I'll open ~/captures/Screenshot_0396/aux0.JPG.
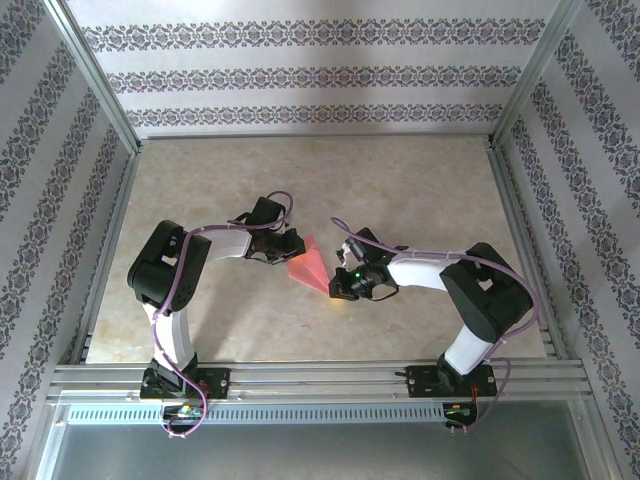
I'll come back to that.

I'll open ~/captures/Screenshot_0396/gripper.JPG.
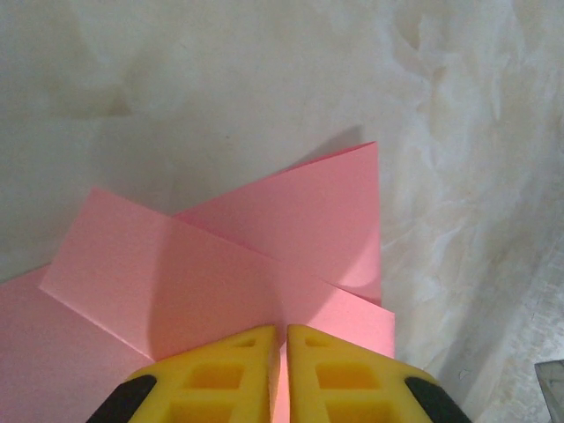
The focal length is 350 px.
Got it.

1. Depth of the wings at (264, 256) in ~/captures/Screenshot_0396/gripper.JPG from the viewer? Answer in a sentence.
The camera sees the wings at (264, 256) in ~/captures/Screenshot_0396/gripper.JPG at a depth of 0.083 metres.
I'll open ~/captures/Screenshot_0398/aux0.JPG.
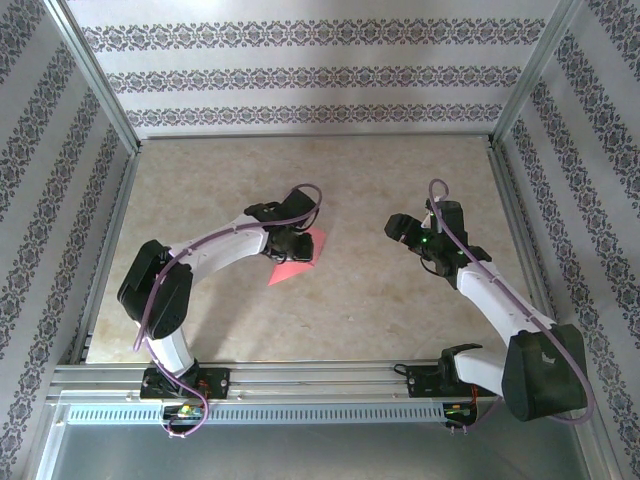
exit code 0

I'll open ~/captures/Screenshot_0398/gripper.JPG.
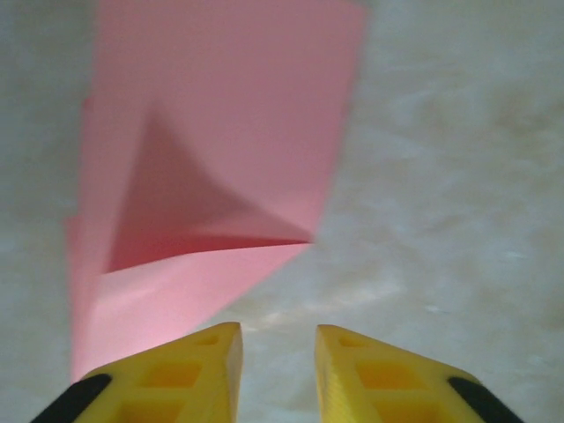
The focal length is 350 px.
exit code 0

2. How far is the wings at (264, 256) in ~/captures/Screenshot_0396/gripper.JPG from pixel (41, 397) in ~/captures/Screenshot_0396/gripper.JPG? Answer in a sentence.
Pixel (41, 397) in ~/captures/Screenshot_0396/gripper.JPG lies at a distance from the wings at (264, 256) in ~/captures/Screenshot_0396/gripper.JPG of about 0.050 metres.
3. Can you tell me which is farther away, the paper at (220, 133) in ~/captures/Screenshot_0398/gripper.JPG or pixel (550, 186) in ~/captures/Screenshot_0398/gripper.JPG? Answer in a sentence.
Of the pair the paper at (220, 133) in ~/captures/Screenshot_0398/gripper.JPG and pixel (550, 186) in ~/captures/Screenshot_0398/gripper.JPG, the one farther out is pixel (550, 186) in ~/captures/Screenshot_0398/gripper.JPG.
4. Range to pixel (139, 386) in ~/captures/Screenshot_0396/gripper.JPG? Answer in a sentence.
By my estimate, pixel (139, 386) in ~/captures/Screenshot_0396/gripper.JPG is 0.060 metres from the camera.
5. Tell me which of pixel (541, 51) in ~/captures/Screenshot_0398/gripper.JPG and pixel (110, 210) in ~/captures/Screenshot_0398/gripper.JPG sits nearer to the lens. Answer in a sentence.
Out of pixel (541, 51) in ~/captures/Screenshot_0398/gripper.JPG and pixel (110, 210) in ~/captures/Screenshot_0398/gripper.JPG, closest to the camera is pixel (110, 210) in ~/captures/Screenshot_0398/gripper.JPG.
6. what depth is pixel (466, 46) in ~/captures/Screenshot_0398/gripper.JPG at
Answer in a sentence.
The range from the camera to pixel (466, 46) in ~/captures/Screenshot_0398/gripper.JPG is 0.162 metres.
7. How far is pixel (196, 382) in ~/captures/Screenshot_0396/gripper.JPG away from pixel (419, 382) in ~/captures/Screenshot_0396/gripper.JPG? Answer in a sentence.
Pixel (196, 382) in ~/captures/Screenshot_0396/gripper.JPG and pixel (419, 382) in ~/captures/Screenshot_0396/gripper.JPG sit about 0.042 metres from each other.
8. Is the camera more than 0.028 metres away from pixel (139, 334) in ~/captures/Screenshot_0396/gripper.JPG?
yes
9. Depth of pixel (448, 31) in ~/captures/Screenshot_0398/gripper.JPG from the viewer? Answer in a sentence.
Measured from the camera, pixel (448, 31) in ~/captures/Screenshot_0398/gripper.JPG is 0.159 metres away.
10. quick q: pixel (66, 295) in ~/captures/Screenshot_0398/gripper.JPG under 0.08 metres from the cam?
no
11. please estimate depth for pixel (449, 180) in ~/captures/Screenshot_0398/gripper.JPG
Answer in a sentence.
By my estimate, pixel (449, 180) in ~/captures/Screenshot_0398/gripper.JPG is 0.173 metres from the camera.
